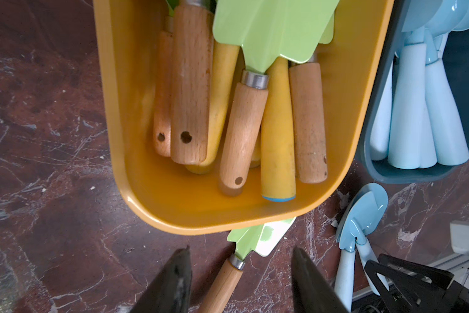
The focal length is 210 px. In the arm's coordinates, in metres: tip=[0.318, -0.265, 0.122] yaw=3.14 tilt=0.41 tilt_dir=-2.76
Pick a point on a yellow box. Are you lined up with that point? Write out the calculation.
Yellow box: at (177, 200)
Going straight down, the gripper lands at: (200, 173)
Gap right in the image ≈ -0.021 m
Gap up in the image ≈ -0.005 m
Image right, in the arm's axes = (cos(yaw), sin(yaw)) = (cos(3.14), sin(3.14)) = (-1.000, 0.002)
Image up, in the arm's axes = (-sin(yaw), cos(yaw)) = (-0.002, -1.000)
Move = gap right · image right + gap up · image up = -0.021 · (-1.000, 0.002) + (-0.005) · (-0.002, -1.000) = (0.021, 0.005) m
New position = tip + move = (0.318, -0.265) + (0.021, 0.005) = (0.339, -0.260) m
Distance to move = √(0.021² + 0.005²) = 0.022 m
Lined up (within 0.02 m)? 0.022 ≥ 0.02, so no
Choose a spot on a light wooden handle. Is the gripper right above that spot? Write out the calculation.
Light wooden handle: at (304, 74)
Going straight down, the gripper lands at: (200, 173)
Gap right in the image ≈ 0.072 m
Gap up in the image ≈ 0.071 m
Image right, in the arm's axes = (cos(yaw), sin(yaw)) = (cos(3.14), sin(3.14)) = (-1.000, 0.002)
Image up, in the arm's axes = (-sin(yaw), cos(yaw)) = (-0.002, -1.000)
Move = gap right · image right + gap up · image up = 0.072 · (-1.000, 0.002) + 0.071 · (-0.002, -1.000) = (-0.072, -0.071) m
New position = tip + move = (0.318, -0.265) + (-0.072, -0.071) = (0.246, -0.336) m
Distance to move = √((-0.072)² + (-0.071)²) = 0.101 m
Lined up (within 0.02 m)? 0.101 ≥ 0.02, so no
